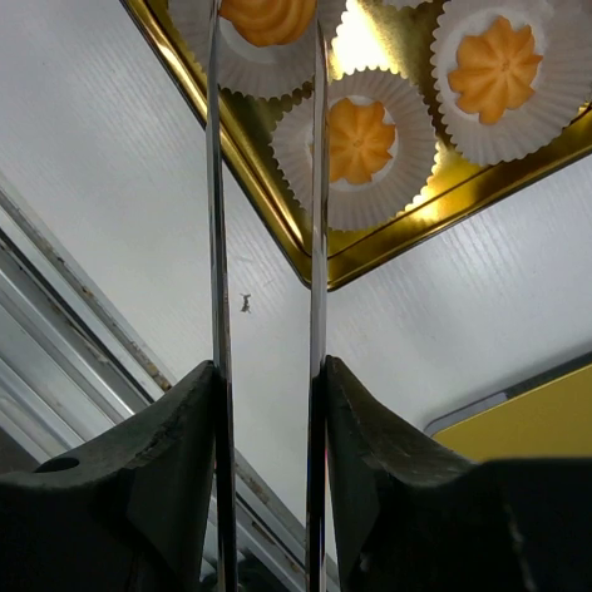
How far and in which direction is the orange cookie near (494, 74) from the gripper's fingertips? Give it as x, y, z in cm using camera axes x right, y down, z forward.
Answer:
(10.1, -12.6, 7.9)
